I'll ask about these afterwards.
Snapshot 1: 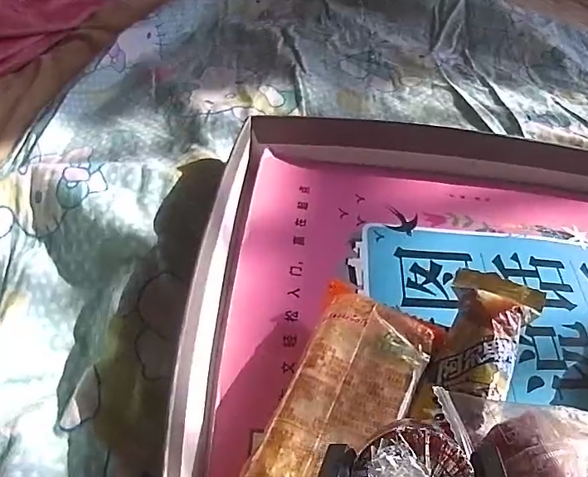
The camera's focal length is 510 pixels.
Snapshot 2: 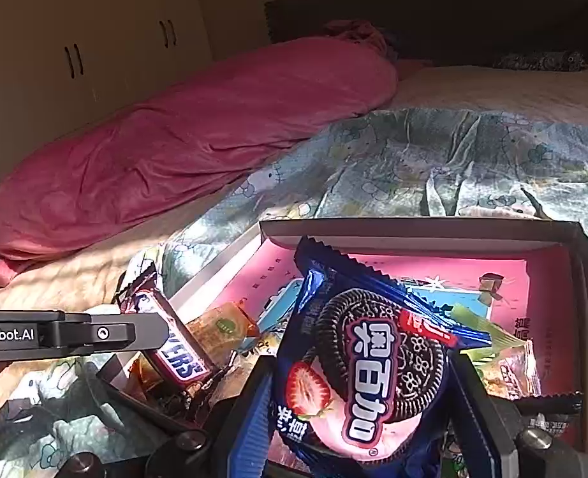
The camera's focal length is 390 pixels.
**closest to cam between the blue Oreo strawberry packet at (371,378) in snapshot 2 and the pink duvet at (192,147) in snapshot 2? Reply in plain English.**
The blue Oreo strawberry packet is closer to the camera.

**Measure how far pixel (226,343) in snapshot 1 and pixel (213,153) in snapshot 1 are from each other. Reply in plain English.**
About 13 cm apart.

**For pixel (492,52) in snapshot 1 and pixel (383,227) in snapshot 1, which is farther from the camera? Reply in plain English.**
It's pixel (492,52) in snapshot 1.

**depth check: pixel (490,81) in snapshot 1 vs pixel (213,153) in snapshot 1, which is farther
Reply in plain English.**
The more distant is pixel (490,81) in snapshot 1.

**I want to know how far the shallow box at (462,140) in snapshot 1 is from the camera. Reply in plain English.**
Maybe 28 cm.

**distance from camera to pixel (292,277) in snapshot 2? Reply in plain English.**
34 cm or so.

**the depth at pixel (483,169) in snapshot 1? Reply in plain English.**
I'd say 29 cm.

